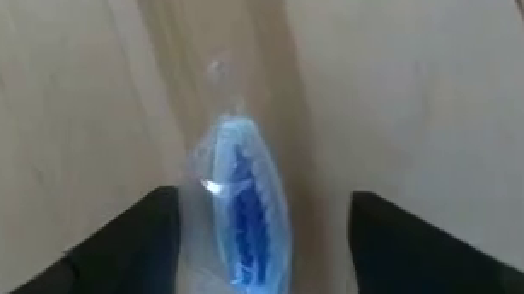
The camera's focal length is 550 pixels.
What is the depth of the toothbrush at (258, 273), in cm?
11.2
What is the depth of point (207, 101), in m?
0.109
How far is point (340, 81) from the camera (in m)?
0.116
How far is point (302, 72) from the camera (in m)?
0.115
